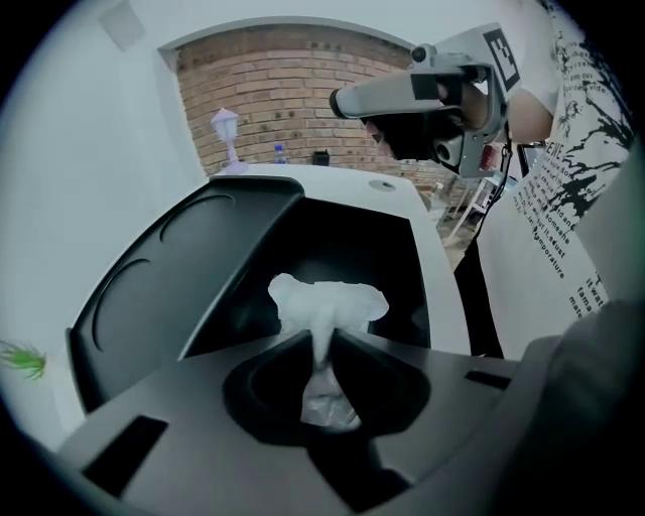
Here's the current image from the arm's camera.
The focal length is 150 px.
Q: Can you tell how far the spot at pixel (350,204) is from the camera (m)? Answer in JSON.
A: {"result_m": 0.317}
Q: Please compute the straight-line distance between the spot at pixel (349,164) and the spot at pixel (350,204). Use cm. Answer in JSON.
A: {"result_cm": 106.3}
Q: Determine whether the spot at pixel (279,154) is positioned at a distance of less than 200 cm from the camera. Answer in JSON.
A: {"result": true}
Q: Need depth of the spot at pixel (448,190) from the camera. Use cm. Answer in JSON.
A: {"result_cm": 150.4}
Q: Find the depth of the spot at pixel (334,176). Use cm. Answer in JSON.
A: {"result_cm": 41.6}
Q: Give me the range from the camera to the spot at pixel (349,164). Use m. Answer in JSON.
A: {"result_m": 1.148}
